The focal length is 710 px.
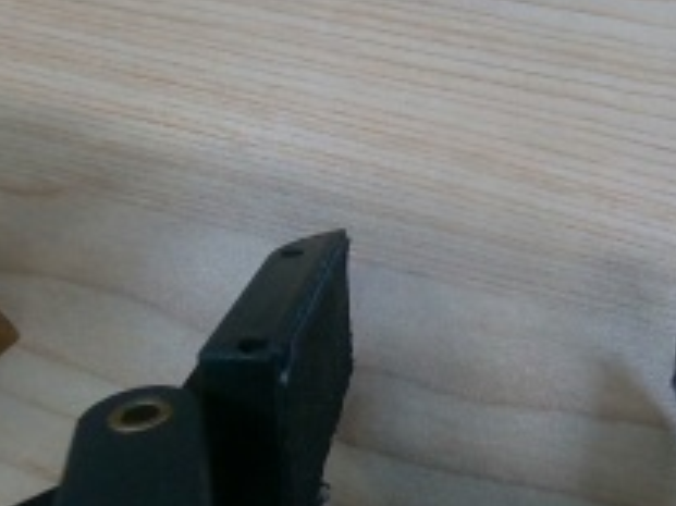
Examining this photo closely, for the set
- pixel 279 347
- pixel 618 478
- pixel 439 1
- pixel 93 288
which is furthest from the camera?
pixel 439 1

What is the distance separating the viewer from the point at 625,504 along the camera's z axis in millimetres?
100

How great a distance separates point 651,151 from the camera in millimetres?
131

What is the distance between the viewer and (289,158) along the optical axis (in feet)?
0.450

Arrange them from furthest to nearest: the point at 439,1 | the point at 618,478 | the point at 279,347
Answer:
1. the point at 439,1
2. the point at 618,478
3. the point at 279,347

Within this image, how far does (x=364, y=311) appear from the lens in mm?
120

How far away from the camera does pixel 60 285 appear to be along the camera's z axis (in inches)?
5.02

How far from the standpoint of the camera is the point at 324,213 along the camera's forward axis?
13.1cm

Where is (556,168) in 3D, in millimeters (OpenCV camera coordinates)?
(42, -16, 131)

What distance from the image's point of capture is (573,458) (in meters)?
0.105

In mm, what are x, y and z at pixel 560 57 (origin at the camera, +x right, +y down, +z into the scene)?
(47, -42, 145)

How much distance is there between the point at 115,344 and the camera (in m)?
0.121

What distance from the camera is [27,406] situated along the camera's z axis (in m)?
0.117

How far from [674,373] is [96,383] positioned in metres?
0.093

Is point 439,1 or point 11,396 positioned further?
point 439,1

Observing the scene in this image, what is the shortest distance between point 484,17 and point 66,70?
0.286 ft

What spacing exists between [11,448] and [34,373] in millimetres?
12

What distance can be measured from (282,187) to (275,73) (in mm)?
28

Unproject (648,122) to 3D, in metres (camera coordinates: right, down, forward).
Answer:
(0.062, -0.026, 0.135)

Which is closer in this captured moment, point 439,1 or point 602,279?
point 602,279

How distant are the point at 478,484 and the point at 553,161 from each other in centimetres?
6.3

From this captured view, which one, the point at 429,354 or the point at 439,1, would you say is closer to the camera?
the point at 429,354
